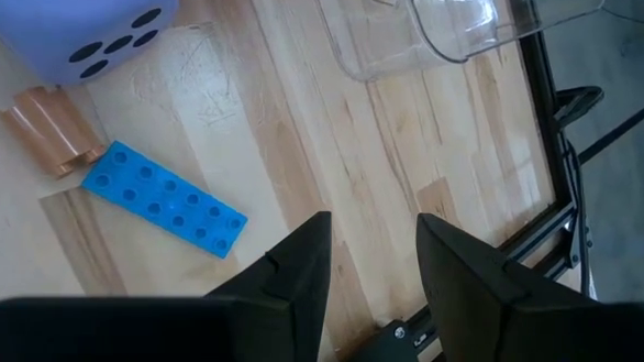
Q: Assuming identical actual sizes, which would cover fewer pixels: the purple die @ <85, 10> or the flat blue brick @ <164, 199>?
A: The flat blue brick
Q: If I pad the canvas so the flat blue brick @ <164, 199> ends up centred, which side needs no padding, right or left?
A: Right
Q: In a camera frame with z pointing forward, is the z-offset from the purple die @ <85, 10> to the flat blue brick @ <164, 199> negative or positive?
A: Positive
